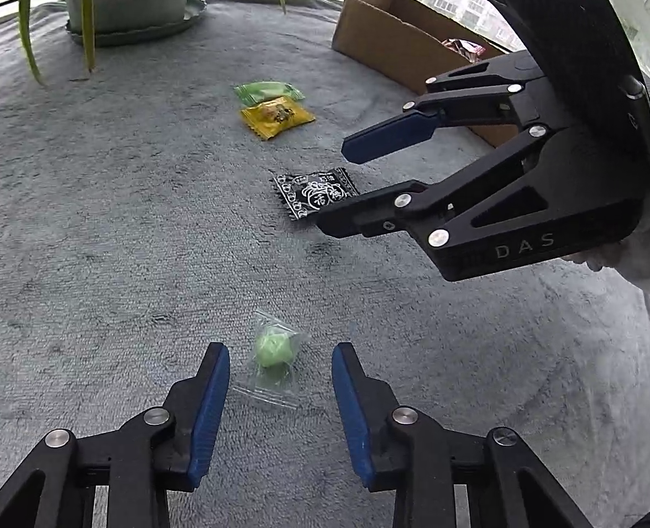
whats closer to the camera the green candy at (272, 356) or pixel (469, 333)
the green candy at (272, 356)

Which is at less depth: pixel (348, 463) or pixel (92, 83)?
pixel (348, 463)

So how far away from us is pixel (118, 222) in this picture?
14.1 cm

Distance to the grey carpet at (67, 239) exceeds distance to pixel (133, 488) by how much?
7.9 cm

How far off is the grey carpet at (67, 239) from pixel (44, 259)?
1.5 cm

